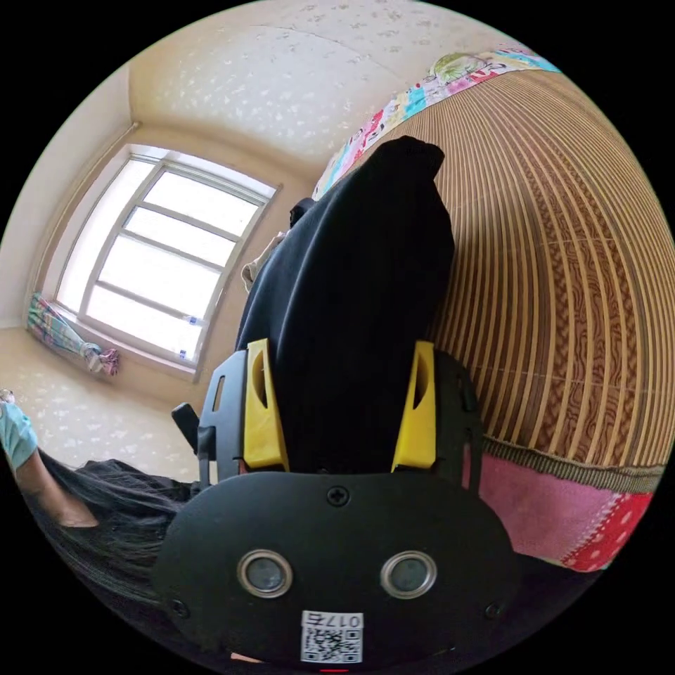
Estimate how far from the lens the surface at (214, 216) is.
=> Approx. 1.4 meters
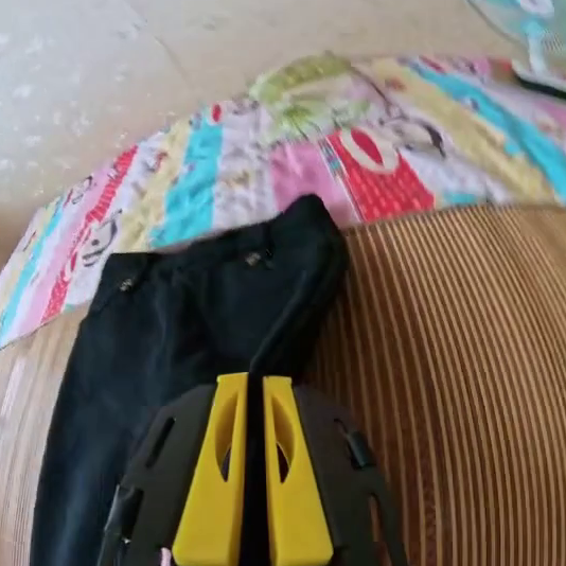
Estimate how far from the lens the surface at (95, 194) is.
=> Approx. 0.8 meters
